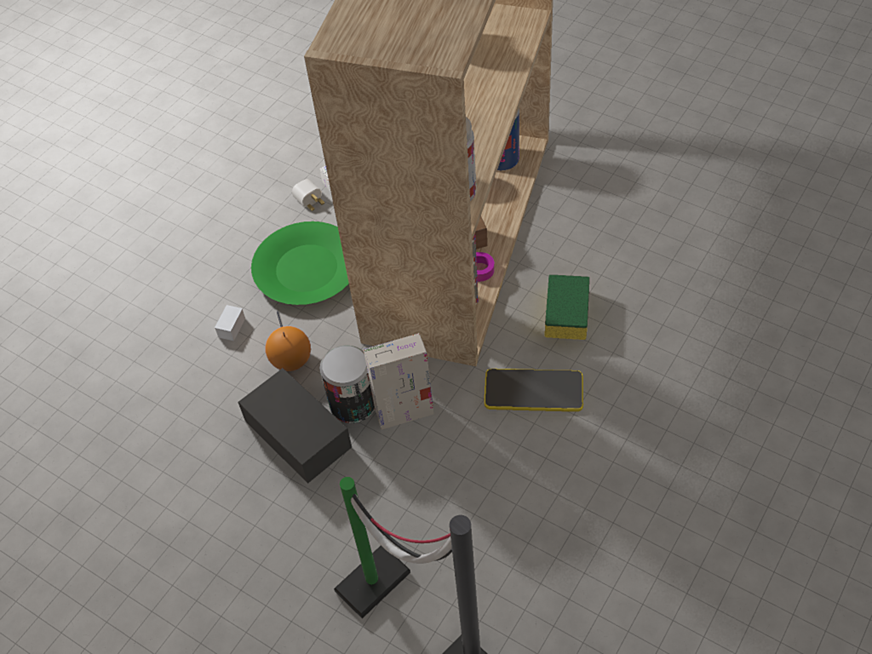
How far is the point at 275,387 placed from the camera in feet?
5.37

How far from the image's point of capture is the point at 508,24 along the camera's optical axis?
5.718 ft

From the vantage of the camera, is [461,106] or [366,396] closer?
[461,106]

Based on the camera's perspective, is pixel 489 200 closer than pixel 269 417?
No

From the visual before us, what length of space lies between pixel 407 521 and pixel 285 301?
44.9 cm

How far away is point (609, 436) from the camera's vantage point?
1.61 metres

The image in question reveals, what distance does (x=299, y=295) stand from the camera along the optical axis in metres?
1.80

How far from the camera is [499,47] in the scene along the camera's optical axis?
5.610 ft

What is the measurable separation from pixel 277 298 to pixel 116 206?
1.327 feet

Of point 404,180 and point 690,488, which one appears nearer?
point 404,180

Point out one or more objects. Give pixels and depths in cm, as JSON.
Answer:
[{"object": "block", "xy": [230, 323], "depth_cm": 175.3}]

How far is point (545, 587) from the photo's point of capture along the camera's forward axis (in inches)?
58.21

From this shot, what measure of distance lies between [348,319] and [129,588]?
1.779ft

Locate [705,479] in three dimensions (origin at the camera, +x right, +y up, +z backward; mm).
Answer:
(391, -222, -1562)

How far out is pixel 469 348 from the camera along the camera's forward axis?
167.1 centimetres

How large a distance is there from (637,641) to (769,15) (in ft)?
4.43

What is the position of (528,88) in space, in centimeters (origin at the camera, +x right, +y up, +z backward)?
(16.3, 42.0, -190.1)

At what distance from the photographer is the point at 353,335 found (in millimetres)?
1757
